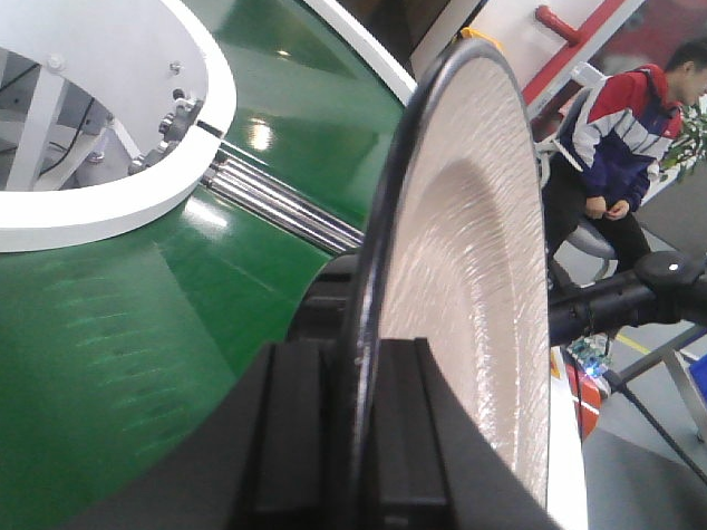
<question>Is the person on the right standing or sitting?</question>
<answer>The person appears to be sitting.</answer>
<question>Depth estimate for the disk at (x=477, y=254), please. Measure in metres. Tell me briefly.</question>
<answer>0.222 meters.</answer>
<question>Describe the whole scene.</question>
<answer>A tilted view shows a beige, rounded object with a black rim in the foreground, above a glossy green surface. A white curved frame with metal fittings is at the upper left. On the right there is a person in a red, white and navy jacket, with some green plants nearby.</answer>
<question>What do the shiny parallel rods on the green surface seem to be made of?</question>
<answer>Shiny metal</answer>
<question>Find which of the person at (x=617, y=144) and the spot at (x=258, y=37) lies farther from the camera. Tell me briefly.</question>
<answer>The more distant is the person at (x=617, y=144).</answer>
